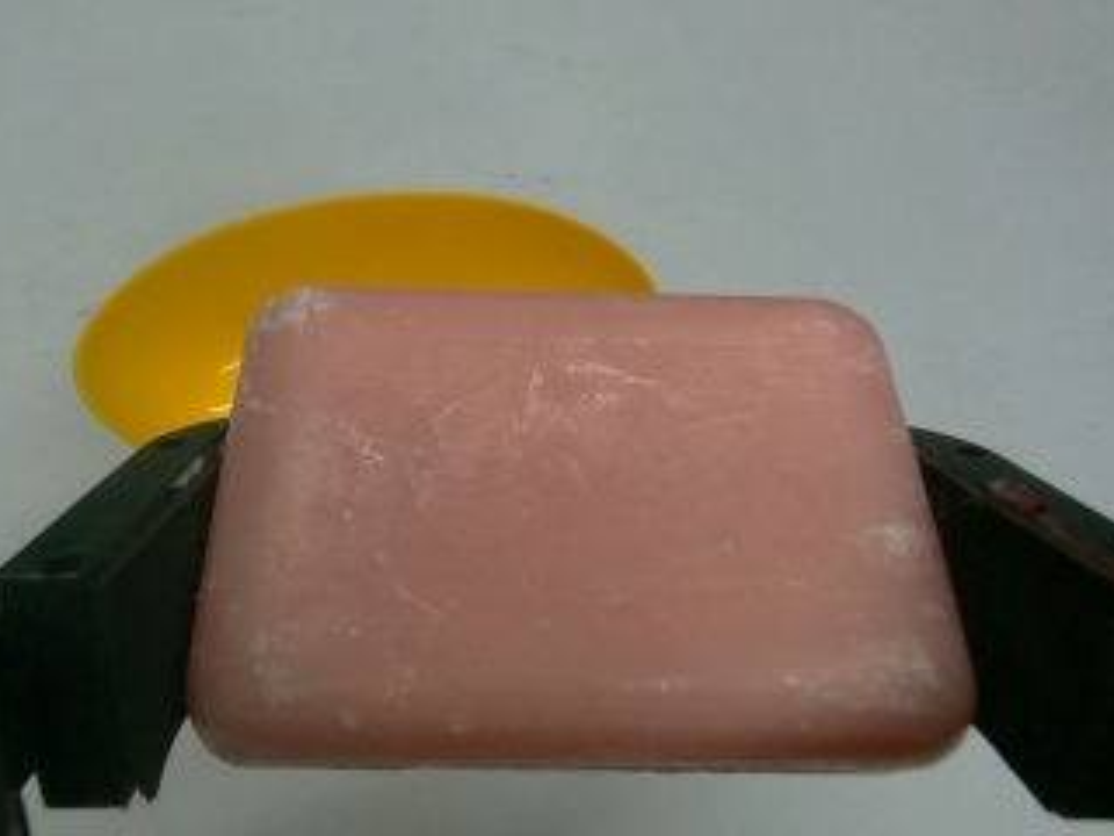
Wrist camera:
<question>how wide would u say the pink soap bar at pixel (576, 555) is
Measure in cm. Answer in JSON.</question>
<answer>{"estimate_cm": 4.8}</answer>
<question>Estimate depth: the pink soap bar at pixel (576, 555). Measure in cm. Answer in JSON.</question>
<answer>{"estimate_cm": 7.2}</answer>
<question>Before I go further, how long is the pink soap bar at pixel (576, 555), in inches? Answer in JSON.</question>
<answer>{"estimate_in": 2.8}</answer>
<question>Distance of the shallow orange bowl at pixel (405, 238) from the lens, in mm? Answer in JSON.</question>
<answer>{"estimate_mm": 190}</answer>
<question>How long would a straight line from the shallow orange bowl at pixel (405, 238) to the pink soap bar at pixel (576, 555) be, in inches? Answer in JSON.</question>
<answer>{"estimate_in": 5.3}</answer>
